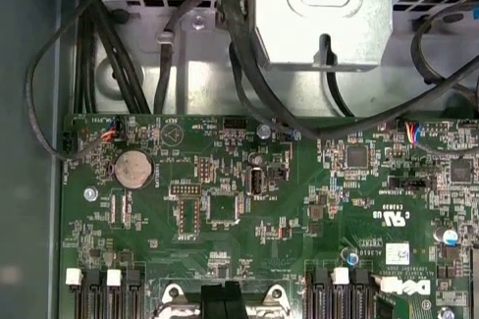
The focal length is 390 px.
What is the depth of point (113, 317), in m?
0.207
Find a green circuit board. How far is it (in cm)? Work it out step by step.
Location: (195, 201)
Endpoints: (61, 234), (471, 249)
Size in pixels = sqrt((471 - 61)^2 + (249 - 234)^2) = 410 px
Real size: about 22.5 cm
Depth = focal length * real size / size in pixels = 390 * 22.5 / 410 = 21.4 cm
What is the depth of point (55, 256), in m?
0.207
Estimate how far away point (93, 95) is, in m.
0.231
